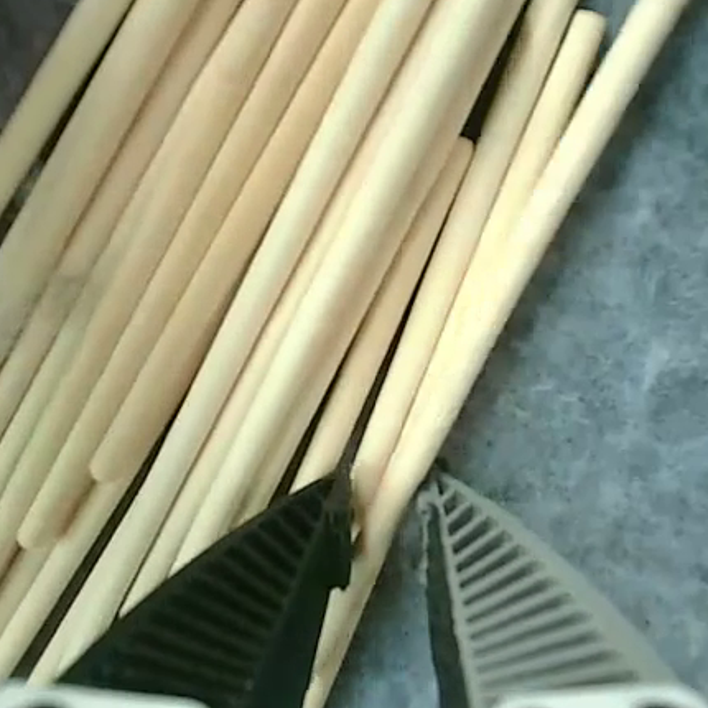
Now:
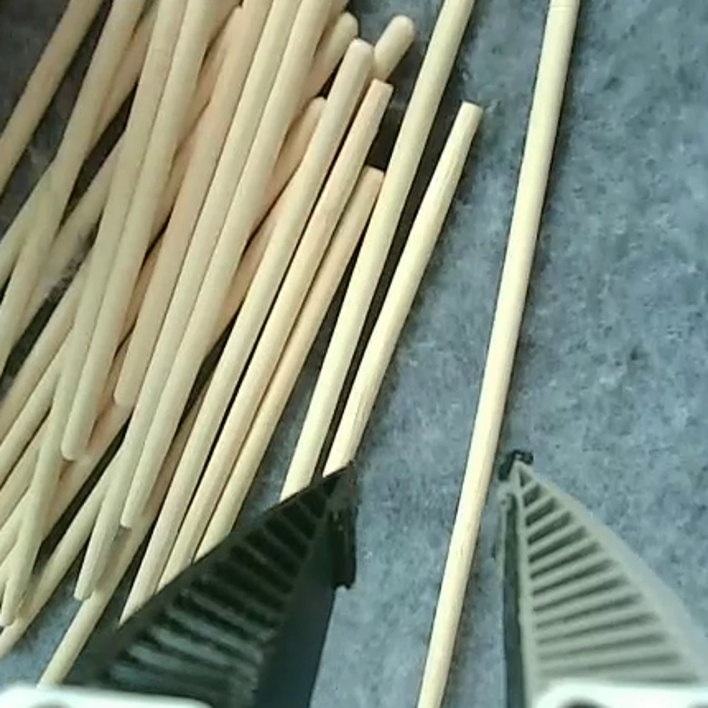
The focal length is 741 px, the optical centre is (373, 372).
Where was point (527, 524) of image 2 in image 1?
on the gripper
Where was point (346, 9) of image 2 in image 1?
out of view
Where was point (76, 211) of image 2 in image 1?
[7, 231]
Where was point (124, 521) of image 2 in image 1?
hidden
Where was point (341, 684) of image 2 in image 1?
out of view
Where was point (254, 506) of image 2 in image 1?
hidden
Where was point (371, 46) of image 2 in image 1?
out of view
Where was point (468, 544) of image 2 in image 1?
hidden
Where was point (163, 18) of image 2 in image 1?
out of view
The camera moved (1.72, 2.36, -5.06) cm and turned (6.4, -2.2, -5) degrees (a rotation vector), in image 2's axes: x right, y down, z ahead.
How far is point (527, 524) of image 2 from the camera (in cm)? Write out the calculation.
In image 1: it moves with the camera, so can't triangulate
Depth ≈ 11.1 cm
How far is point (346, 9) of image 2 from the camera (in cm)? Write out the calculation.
In image 1: out of view, so can't triangulate
Depth ≈ 15.3 cm
